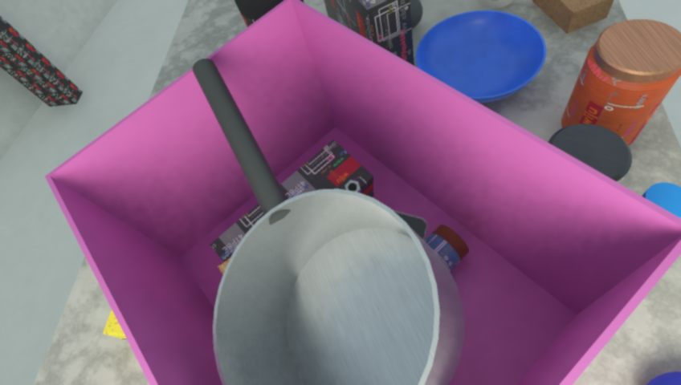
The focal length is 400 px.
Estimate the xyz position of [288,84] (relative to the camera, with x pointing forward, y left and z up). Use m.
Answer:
(0.492, 0.064, 0.134)

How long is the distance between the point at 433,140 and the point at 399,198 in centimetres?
14.3

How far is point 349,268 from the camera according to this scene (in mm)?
363

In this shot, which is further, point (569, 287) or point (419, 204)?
point (419, 204)

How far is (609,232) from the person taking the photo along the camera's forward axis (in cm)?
28.4

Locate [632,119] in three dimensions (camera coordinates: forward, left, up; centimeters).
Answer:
(43.8, -32.1, 8.0)

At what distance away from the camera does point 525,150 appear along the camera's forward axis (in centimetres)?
29.3

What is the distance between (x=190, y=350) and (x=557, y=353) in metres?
0.30

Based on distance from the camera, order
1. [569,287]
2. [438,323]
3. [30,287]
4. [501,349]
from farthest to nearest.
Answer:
[30,287] > [501,349] > [569,287] > [438,323]

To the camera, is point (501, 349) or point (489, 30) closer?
point (501, 349)

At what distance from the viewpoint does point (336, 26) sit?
0.39m

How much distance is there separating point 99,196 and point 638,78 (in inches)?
21.89

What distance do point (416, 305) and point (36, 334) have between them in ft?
6.24

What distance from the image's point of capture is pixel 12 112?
88.75 inches

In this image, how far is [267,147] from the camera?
1.755ft

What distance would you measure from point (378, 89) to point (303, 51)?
125mm

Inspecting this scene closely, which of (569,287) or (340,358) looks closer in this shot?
(340,358)

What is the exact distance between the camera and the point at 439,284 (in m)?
0.24

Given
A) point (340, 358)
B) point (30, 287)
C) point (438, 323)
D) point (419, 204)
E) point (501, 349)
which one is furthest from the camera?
point (30, 287)

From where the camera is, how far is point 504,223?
397 mm

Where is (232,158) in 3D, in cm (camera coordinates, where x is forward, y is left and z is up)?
(50.3, 13.7, 4.3)

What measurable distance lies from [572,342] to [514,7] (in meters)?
0.56

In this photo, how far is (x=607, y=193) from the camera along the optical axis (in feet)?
0.85
